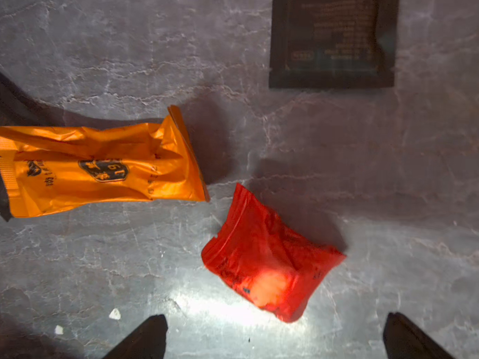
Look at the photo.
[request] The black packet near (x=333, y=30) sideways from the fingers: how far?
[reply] right: 38 millimetres
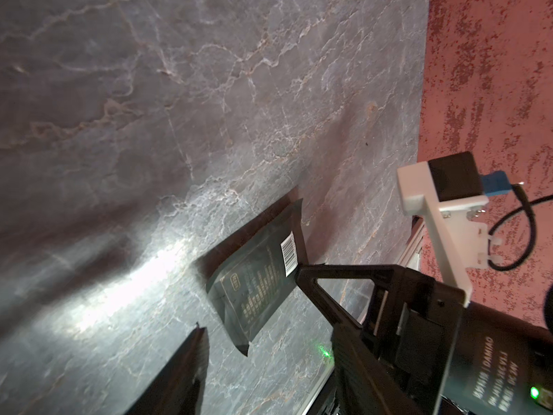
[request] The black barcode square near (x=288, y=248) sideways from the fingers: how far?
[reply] right: 14 millimetres
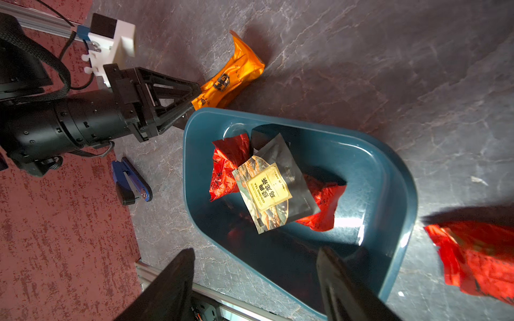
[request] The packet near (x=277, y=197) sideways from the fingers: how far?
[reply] right: 24 millimetres
